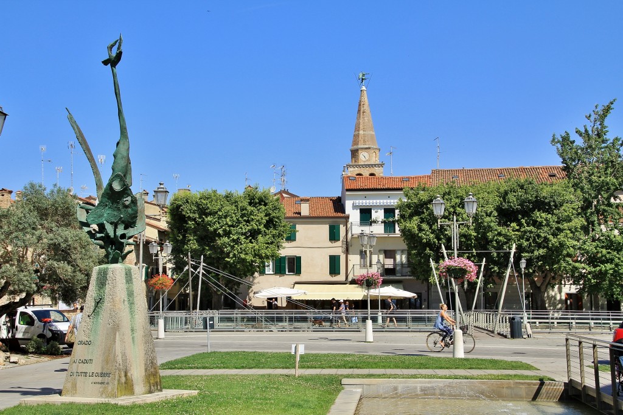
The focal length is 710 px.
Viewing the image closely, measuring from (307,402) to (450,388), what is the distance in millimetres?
3790

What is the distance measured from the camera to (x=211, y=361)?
737 inches

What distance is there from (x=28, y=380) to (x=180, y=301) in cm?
4474

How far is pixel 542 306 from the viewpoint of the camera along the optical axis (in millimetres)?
49844

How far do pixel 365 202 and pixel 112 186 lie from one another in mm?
48620

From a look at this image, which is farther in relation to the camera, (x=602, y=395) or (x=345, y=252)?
(x=345, y=252)

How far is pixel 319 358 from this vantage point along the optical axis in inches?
773

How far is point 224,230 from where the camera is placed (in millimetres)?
51156

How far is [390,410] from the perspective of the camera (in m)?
12.6

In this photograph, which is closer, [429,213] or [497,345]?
[497,345]

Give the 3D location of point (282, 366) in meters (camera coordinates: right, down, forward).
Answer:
(-0.72, 3.96, 17.69)

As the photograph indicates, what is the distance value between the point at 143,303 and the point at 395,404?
5.00m

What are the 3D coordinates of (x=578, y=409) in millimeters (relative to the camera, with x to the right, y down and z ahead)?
(4830, 3654, 12781)

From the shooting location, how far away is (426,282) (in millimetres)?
55219

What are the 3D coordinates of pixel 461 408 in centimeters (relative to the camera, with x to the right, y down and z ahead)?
(272, 364, 1282)

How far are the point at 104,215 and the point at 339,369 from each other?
300 inches

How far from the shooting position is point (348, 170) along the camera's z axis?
79.9 metres

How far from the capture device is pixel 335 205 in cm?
6212

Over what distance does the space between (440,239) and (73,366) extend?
3971cm

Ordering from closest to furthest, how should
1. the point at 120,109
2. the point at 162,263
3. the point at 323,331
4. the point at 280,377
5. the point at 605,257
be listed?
the point at 120,109
the point at 280,377
the point at 323,331
the point at 605,257
the point at 162,263

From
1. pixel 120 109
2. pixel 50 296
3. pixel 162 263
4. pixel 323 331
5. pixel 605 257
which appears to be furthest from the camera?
pixel 162 263

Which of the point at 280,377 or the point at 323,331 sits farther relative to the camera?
the point at 323,331

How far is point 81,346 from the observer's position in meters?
11.0
